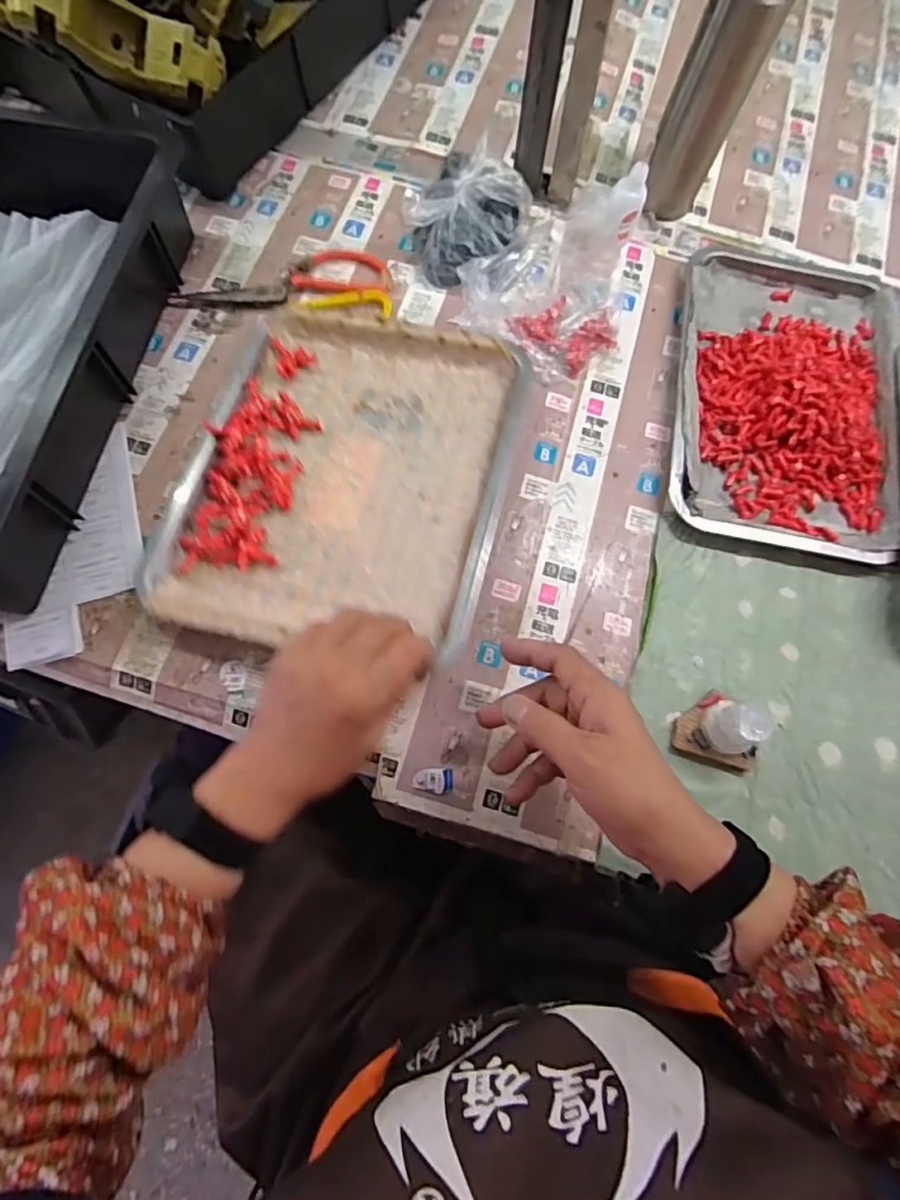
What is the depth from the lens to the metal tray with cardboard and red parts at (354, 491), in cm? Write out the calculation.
Opposite edges: (359, 312), (278, 646)
Real size parallel to the image plane ≈ 28.3 cm
Apparent size = √((359 - 278)² + (646 - 312)²) = 344 px
Focal length ≈ 590 px
Distance = focal length · real size / apparent size = 590 · 28.3 / 344 = 48.5 cm
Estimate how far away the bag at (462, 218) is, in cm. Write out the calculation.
Opposite edges: (506, 163), (423, 275)
Real size parallel to the image plane ≈ 13.3 cm
Apparent size = √((506 - 423)² + (275 - 163)²) = 139 px
Distance = focal length · real size / apparent size = 590 · 13.3 / 139 = 56.5 cm
